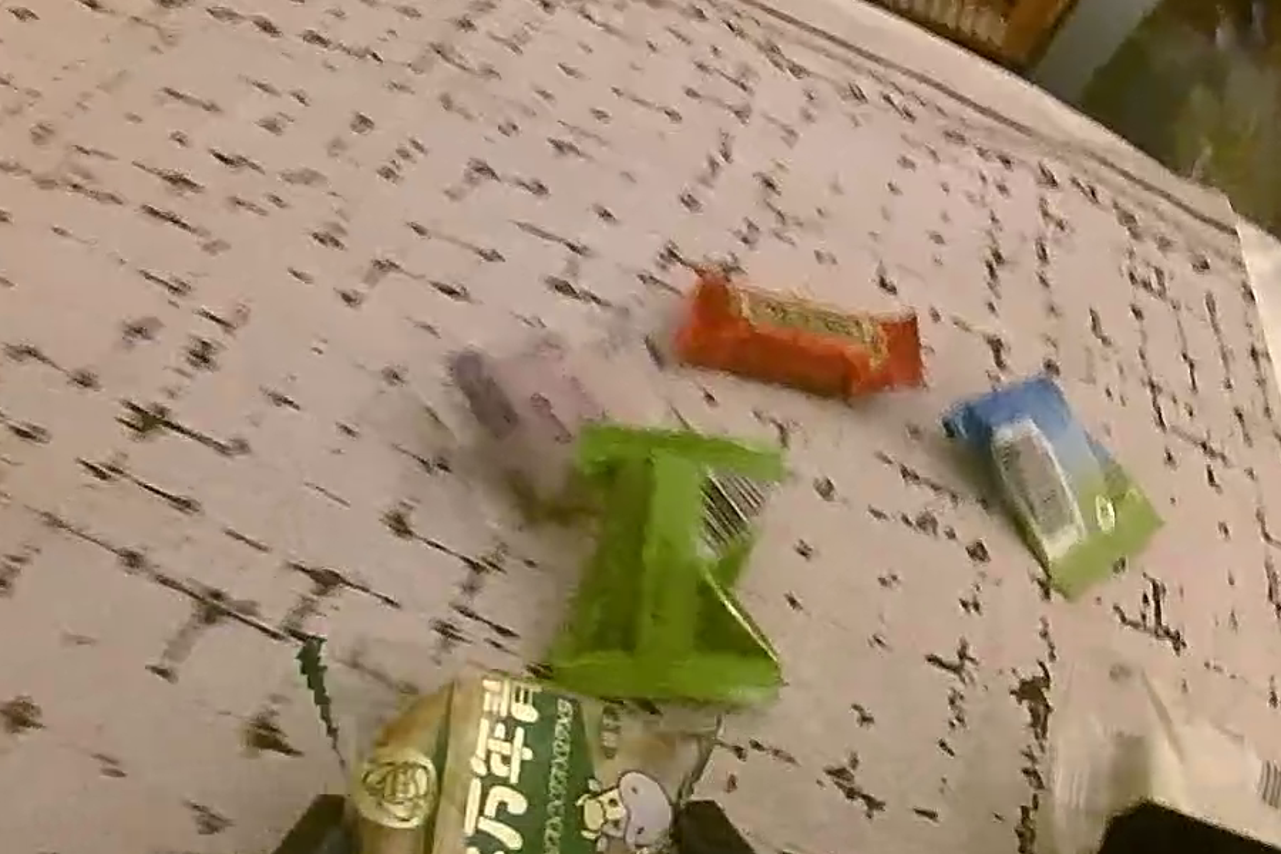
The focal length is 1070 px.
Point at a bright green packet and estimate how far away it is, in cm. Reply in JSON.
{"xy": [666, 570], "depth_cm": 20.1}
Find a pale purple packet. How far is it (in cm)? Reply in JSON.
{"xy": [527, 399], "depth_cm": 22.9}
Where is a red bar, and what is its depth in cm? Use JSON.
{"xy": [794, 330], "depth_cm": 27.1}
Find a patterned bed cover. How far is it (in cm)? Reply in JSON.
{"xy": [107, 264], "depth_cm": 25.9}
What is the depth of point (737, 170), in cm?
34.6
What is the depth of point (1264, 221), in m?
0.693
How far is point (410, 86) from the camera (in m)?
0.332
